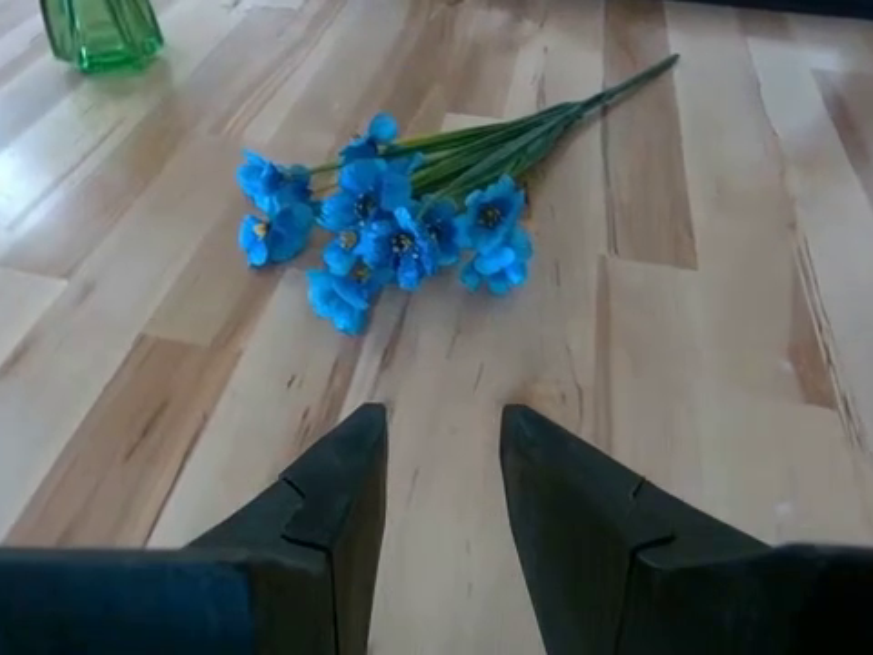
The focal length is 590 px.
Q1. Held up as a printed transparency and seen from its printed side, which side of the blue-blossomed flower at (495, 202) would the green vase at (104, 33) be on, right or left?
A1. left

Q2. Listing them right to left as the camera sees them, which should I name first, the blue-blossomed flower at (495, 202) or the green vase at (104, 33)?
A2. the blue-blossomed flower

